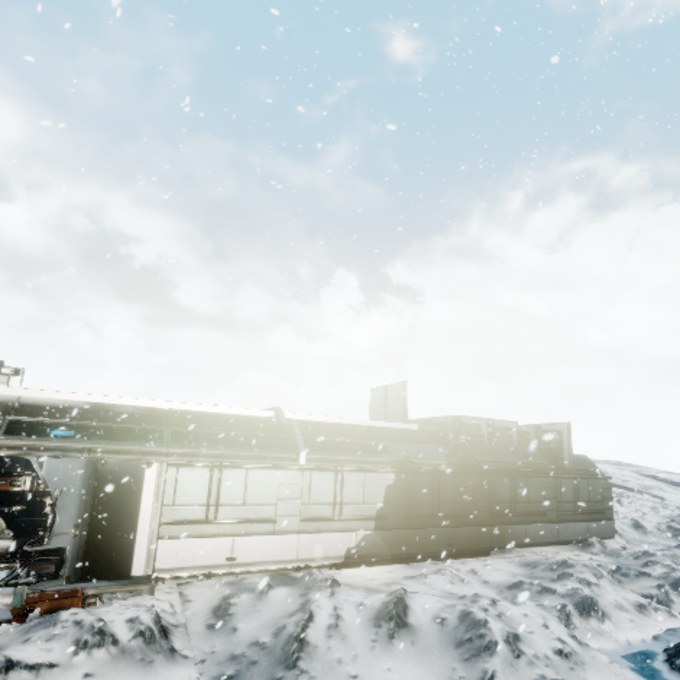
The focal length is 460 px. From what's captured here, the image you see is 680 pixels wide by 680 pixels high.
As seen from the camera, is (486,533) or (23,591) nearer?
(23,591)

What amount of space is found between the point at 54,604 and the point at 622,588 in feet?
48.6

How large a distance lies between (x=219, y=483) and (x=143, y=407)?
4.02m

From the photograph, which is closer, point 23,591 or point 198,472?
point 23,591

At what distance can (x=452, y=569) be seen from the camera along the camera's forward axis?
13.6 m

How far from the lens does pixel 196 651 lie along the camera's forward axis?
8577mm

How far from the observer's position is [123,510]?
37.4 feet

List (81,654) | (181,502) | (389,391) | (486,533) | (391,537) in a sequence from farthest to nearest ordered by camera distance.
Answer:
1. (389,391)
2. (486,533)
3. (391,537)
4. (181,502)
5. (81,654)

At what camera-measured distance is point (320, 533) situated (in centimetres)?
1310

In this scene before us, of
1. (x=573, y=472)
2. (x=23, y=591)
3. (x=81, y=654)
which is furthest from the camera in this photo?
(x=573, y=472)

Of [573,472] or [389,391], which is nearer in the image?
[573,472]

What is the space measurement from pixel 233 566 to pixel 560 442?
568 inches

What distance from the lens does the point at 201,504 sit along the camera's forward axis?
12.0 meters

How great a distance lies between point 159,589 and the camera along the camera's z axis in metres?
10.8

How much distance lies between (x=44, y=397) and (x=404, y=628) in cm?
1159

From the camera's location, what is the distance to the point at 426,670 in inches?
318

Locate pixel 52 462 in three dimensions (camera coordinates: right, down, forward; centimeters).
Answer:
(-613, 275, 1039)

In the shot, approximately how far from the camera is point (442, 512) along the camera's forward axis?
14978 millimetres

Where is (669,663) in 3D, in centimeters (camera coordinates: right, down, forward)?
(708, 702, 891)

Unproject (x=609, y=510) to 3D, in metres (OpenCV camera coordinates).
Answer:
(11.68, 7.49, 18.57)

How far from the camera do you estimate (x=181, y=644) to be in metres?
8.76

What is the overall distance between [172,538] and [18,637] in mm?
3787

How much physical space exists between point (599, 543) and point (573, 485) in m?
2.51
